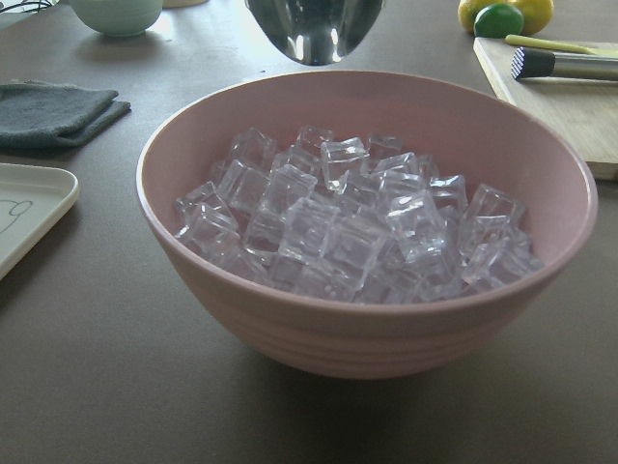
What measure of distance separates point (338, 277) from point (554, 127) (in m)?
0.322

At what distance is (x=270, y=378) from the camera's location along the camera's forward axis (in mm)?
224

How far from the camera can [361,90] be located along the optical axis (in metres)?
0.279

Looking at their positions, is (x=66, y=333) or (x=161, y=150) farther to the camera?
(x=66, y=333)

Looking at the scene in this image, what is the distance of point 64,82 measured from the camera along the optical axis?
1.706ft

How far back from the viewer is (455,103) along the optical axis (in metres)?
0.262

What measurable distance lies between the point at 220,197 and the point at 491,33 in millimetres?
542

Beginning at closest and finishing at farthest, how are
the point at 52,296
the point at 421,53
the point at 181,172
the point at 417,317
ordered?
the point at 417,317
the point at 181,172
the point at 52,296
the point at 421,53

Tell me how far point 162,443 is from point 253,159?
14.8 cm

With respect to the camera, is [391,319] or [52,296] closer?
[391,319]

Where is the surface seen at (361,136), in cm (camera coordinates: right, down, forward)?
(3.3, -6.3, 28.7)

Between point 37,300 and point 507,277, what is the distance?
25.4 cm

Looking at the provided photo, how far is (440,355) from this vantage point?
0.514 ft

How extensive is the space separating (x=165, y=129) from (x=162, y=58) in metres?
0.423

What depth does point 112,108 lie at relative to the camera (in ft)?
1.482

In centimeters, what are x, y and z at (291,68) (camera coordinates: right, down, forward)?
(-2.3, -20.7, 55.9)

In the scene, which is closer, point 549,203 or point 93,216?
point 549,203

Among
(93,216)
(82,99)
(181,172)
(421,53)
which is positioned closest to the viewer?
(181,172)

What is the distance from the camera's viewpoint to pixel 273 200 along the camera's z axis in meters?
0.227

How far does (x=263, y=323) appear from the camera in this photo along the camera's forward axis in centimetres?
14.9

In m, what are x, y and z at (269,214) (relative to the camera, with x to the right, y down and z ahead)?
(-0.020, -0.010, 0.225)

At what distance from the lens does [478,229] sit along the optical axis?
0.727 feet

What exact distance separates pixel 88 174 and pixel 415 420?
1.023 ft
